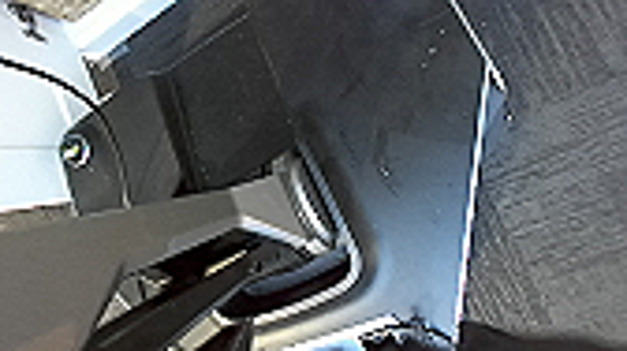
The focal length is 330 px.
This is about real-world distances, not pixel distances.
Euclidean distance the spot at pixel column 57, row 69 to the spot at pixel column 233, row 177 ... 54.0 cm
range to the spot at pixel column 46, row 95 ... 65.7 cm
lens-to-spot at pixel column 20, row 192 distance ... 54.1 cm
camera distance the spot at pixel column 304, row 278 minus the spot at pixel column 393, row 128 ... 6.5 cm
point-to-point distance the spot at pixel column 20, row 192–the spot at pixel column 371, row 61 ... 59.9 cm
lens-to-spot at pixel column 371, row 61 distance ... 40.3 cm
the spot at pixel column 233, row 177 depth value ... 48.1 cm
